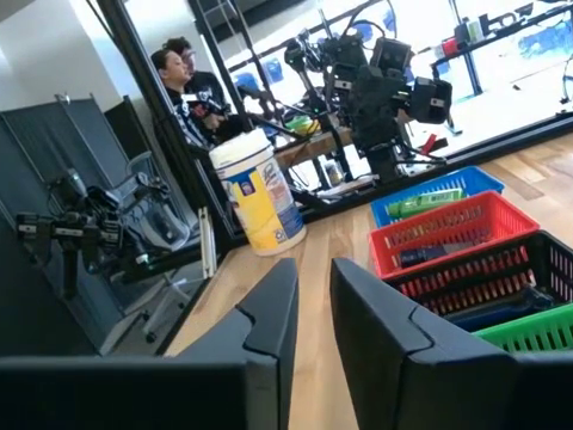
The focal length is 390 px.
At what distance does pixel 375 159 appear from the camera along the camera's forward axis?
0.74m

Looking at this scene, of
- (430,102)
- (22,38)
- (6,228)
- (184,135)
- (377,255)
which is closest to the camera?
(377,255)

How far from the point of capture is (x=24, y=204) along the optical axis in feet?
8.43

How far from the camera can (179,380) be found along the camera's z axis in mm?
33

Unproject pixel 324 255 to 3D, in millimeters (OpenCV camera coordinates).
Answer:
(63, 67, 650)

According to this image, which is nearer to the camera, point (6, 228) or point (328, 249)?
point (328, 249)

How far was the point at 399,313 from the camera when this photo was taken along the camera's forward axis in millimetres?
71

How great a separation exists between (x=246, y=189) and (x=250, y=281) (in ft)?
0.54

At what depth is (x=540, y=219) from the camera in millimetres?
479

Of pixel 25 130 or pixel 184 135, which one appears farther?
pixel 25 130

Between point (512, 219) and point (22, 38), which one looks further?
point (22, 38)

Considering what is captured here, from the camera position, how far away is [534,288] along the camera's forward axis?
0.36 metres

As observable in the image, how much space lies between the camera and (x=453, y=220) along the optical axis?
47.5 cm

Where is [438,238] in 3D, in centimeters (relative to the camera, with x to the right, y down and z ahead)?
(18.9, 2.9, 48.2)

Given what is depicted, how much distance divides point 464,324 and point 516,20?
11.639ft

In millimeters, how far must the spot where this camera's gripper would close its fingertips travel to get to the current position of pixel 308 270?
516

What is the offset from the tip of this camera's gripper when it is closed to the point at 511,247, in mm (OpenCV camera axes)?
(197, 11, 246)

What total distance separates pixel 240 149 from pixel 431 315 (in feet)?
2.10

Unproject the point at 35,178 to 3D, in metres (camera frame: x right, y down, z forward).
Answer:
(-1.759, -0.255, 2.685)

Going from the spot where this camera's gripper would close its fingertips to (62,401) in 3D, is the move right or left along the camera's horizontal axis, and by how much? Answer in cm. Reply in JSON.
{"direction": "left", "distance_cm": 3.0}

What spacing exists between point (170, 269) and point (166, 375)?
95.2 centimetres

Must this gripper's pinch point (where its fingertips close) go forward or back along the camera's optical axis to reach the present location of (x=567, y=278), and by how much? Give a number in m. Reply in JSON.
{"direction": "forward", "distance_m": 0.211}

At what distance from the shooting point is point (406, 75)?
0.58m

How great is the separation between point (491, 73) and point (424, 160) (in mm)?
2963

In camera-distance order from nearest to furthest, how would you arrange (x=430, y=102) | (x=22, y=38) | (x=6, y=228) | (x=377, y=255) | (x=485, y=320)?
(x=485, y=320)
(x=377, y=255)
(x=430, y=102)
(x=6, y=228)
(x=22, y=38)

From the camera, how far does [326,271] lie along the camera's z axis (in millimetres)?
589
